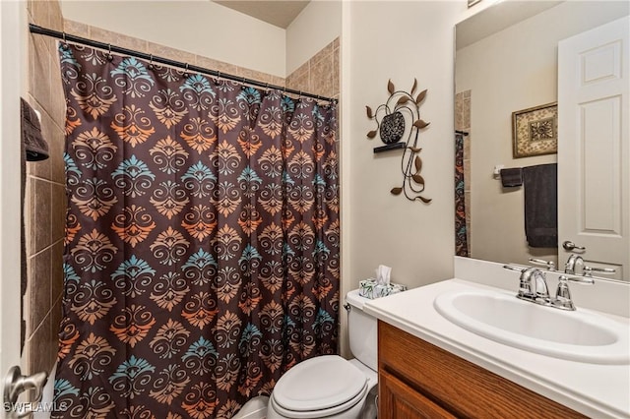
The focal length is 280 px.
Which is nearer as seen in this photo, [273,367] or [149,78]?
[149,78]

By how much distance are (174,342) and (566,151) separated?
5.82 feet

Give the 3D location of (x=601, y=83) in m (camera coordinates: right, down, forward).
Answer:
(0.90, -0.40, 0.89)

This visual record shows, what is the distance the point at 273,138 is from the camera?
1.62m

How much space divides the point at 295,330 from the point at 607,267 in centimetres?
146

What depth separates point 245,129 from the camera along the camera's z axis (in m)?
1.54

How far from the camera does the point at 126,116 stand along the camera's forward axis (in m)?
1.24

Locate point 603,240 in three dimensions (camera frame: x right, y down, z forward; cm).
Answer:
(91, 10, 89)

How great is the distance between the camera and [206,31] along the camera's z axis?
212 centimetres

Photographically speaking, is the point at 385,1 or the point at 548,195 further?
the point at 385,1

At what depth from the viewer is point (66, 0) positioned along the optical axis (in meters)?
1.67

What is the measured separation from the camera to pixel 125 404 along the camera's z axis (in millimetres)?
1238

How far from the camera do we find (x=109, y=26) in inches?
70.5

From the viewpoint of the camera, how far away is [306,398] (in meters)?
1.17

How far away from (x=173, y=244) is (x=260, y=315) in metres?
0.63

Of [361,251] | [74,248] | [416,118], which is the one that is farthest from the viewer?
[361,251]

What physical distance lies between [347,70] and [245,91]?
28.0 inches

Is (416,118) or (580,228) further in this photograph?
(416,118)

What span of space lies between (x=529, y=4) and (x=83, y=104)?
180 centimetres

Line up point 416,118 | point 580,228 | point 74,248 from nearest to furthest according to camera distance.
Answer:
1. point 580,228
2. point 74,248
3. point 416,118

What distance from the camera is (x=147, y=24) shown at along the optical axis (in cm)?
191

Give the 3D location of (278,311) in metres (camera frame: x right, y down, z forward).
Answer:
(-0.21, 0.59, 1.64)

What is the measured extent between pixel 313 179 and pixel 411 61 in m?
0.83
